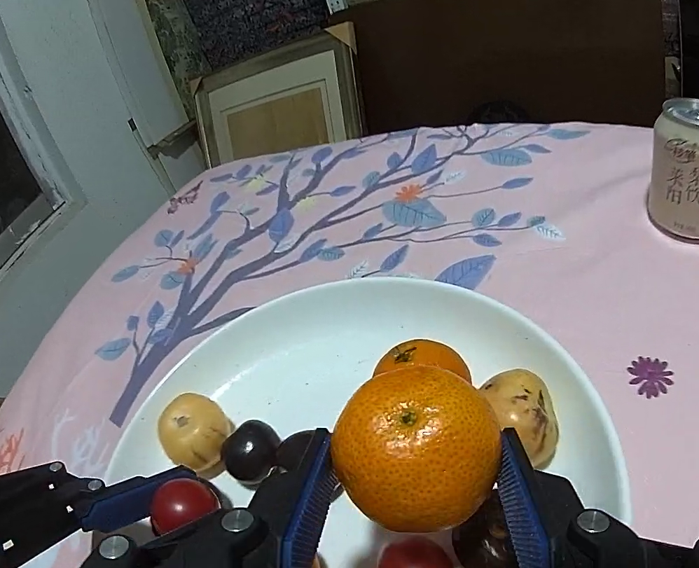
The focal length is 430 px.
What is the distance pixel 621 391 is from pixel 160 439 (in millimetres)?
247

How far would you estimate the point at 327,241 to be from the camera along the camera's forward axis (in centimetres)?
36.6

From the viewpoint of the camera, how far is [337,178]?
17.75 inches

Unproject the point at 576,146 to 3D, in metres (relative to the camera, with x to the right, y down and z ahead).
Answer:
(0.210, -0.138, 0.357)

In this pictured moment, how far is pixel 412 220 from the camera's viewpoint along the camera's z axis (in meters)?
0.346

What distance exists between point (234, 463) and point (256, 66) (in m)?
1.352

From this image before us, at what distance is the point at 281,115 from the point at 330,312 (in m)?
1.182

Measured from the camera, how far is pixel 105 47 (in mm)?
1122

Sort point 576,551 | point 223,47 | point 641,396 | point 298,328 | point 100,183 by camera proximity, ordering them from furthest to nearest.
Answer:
point 223,47 > point 100,183 > point 298,328 > point 641,396 > point 576,551

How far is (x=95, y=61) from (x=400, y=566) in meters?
1.568

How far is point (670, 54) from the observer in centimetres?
73.2

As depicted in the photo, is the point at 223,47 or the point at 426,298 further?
the point at 223,47

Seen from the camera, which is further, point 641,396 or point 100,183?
point 100,183

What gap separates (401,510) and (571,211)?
274 mm

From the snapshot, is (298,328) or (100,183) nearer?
(298,328)

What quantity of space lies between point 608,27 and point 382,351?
105.5 cm

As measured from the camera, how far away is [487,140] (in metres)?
0.410

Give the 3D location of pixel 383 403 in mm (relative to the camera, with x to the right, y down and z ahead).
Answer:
(8, 30, 107)

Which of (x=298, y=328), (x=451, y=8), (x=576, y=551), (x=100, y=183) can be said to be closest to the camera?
(x=576, y=551)

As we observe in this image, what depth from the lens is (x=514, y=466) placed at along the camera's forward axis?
0.303 ft

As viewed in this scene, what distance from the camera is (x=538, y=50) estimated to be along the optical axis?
90.7 cm

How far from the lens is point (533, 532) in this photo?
0.069 m

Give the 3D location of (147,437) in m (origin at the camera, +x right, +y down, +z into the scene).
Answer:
(-0.123, 0.086, 0.225)
